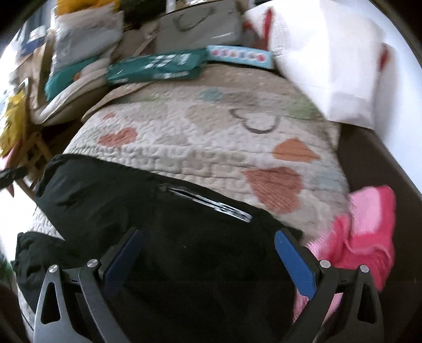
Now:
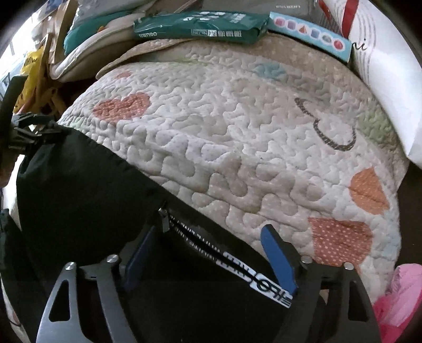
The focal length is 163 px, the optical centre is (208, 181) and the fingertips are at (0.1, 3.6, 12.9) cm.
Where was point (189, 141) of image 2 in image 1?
[167, 148]
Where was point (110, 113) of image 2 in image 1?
[111, 142]
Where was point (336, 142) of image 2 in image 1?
[259, 129]
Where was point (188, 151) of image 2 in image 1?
[168, 153]
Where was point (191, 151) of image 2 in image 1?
[169, 152]
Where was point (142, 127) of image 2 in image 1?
[139, 146]
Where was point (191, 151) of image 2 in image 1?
[169, 153]
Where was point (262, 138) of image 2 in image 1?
[208, 140]
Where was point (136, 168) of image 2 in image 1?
[139, 169]
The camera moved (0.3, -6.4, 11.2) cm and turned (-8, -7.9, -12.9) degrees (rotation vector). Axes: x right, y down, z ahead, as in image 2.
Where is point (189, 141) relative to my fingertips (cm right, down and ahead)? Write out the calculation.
In image 1: (167, 148)
Lens distortion: too large to triangulate
Depth ≈ 14.1 cm
Right of the camera ≈ -1.7 cm
Down from the camera ≈ -3.6 cm
Offset = (right, down, depth) − fingertips = (-1.7, -3.6, 14.1) − (0.1, 3.6, 12.9) = (-1.8, -7.2, 1.2) cm
Between the fingers? no
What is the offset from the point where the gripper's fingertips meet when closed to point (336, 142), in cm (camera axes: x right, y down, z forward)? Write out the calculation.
In image 1: (259, 129)
Lens distortion: too large to triangulate
Depth ≈ 16.2 cm
Right of the camera ≈ 17.0 cm
Down from the camera ≈ -5.2 cm
Offset = (right, down, depth) − fingertips = (17.0, -5.2, 16.2) − (0.1, 3.6, 12.9) = (16.9, -8.8, 3.3) cm
Between the fingers? no
